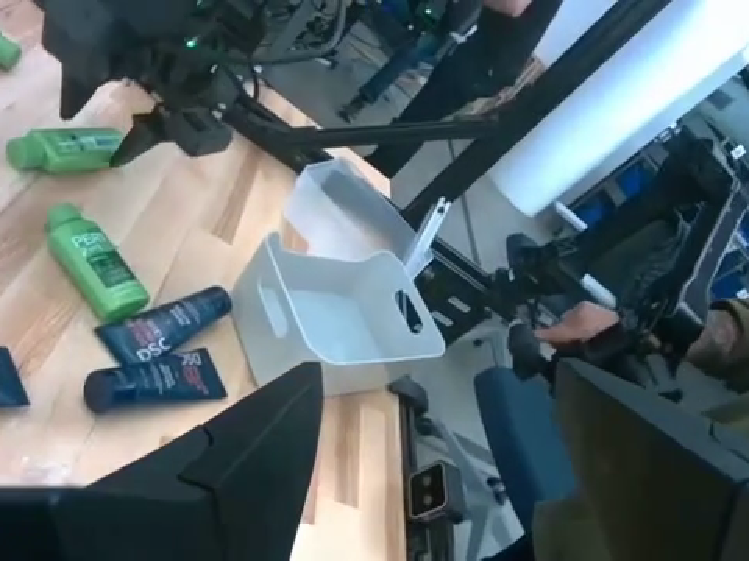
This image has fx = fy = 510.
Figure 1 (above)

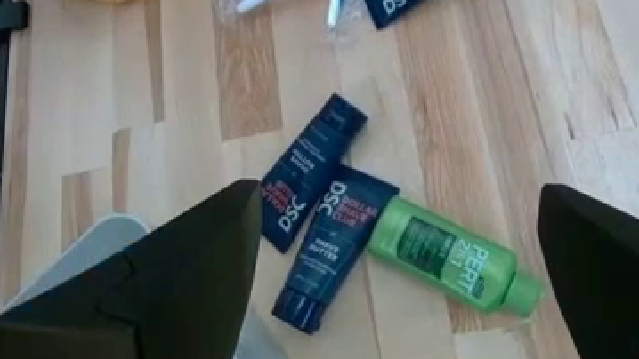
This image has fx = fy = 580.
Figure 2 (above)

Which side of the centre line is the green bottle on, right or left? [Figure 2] Right.
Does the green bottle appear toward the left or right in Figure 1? Left.
